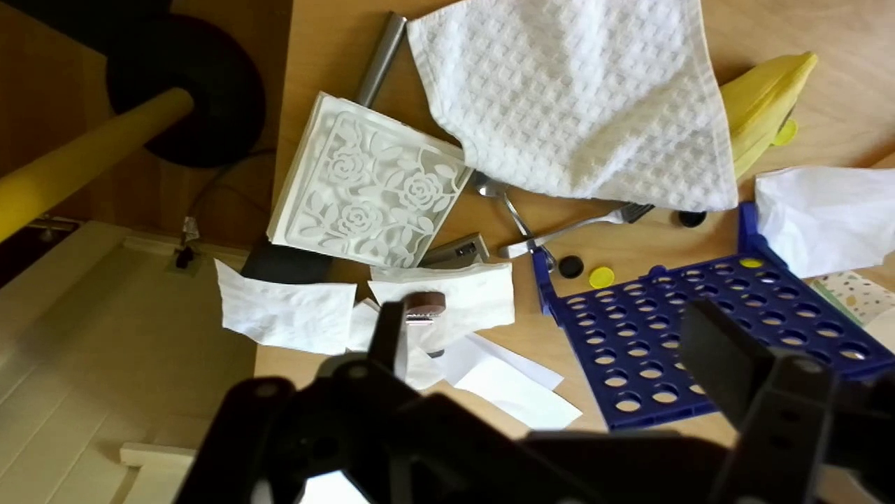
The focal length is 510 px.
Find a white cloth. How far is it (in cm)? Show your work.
Pixel: (580, 97)
Endpoints: (428, 106), (724, 106)
Span in pixels = 724 − 428 = 296 px
Real span ≈ 30.5 cm
Distance = focal length × real span ÷ span in pixels = 510 × 30.5 ÷ 296 = 52.6 cm
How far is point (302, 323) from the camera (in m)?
0.660
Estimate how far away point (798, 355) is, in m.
0.120
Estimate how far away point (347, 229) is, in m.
0.559
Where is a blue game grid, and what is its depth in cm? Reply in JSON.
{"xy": [663, 337], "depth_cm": 52.0}
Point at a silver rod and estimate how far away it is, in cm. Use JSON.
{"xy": [381, 59], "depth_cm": 50.6}
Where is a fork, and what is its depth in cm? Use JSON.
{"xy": [573, 227], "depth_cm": 64.1}
